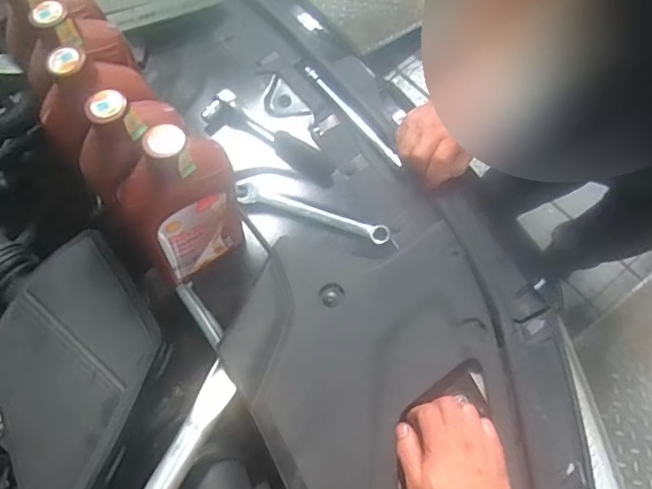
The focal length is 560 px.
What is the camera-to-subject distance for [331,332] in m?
0.654

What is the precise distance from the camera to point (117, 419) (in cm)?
61.6

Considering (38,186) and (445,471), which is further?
(38,186)

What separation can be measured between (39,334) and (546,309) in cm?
61.2

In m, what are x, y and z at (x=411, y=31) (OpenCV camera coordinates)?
(0.280, -0.700, 1.850)

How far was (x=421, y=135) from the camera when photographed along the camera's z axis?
72.1 cm

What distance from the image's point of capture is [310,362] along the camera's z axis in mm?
639

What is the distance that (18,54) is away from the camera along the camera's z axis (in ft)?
2.128

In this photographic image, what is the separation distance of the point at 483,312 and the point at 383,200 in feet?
0.634

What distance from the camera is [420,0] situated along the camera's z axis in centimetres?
191.5

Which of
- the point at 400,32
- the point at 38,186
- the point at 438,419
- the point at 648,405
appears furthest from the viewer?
the point at 400,32

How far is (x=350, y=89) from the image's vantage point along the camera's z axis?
2.682 feet

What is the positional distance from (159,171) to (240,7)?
1.551 feet

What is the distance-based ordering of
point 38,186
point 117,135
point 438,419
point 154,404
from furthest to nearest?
point 38,186
point 154,404
point 438,419
point 117,135

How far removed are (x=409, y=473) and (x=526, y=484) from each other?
13.5cm

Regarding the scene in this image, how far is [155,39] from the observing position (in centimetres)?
85.3

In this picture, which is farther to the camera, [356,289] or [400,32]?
[400,32]

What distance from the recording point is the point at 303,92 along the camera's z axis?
804mm

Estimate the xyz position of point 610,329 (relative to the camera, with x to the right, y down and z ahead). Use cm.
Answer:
(70.6, 21.2, 140.0)

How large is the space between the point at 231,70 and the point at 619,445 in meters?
1.168

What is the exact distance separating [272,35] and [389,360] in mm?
524

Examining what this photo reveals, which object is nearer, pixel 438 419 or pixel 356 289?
pixel 438 419

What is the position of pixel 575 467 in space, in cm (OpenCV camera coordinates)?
(26.9, 24.1, 60.9)
